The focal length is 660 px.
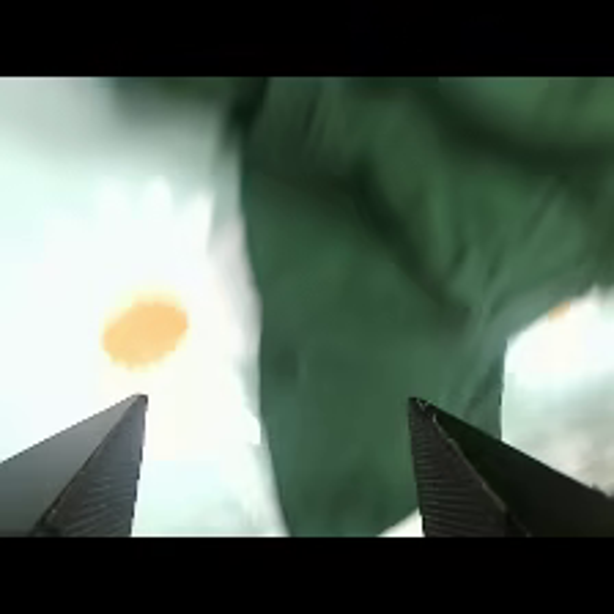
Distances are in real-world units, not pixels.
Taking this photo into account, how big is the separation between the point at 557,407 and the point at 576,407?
0.033 m

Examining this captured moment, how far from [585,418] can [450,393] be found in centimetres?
20.6

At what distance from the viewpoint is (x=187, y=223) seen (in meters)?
0.260

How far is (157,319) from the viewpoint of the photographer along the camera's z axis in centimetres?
26.4

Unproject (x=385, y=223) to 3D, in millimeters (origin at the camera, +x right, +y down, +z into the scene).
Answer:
(48, -46, 323)

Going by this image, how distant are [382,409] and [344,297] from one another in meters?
0.083

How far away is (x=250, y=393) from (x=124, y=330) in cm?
7.5

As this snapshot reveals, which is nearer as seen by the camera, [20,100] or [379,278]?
[20,100]

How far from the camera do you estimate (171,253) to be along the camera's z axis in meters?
0.259

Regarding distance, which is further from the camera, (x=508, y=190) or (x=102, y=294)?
(x=508, y=190)

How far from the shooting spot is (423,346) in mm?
376

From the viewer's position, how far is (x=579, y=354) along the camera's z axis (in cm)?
50.3

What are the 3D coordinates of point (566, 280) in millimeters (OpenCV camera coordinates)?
(191, -25, 450)

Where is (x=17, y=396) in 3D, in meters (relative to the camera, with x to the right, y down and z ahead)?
(-0.097, 0.029, 0.239)

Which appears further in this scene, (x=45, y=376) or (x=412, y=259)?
(x=412, y=259)

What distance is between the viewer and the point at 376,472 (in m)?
0.391

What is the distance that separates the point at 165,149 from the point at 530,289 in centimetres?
27.4

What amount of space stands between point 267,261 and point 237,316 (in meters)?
0.027

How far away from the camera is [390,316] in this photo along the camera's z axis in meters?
0.350

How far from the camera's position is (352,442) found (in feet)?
1.201

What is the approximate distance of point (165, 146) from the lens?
0.247m
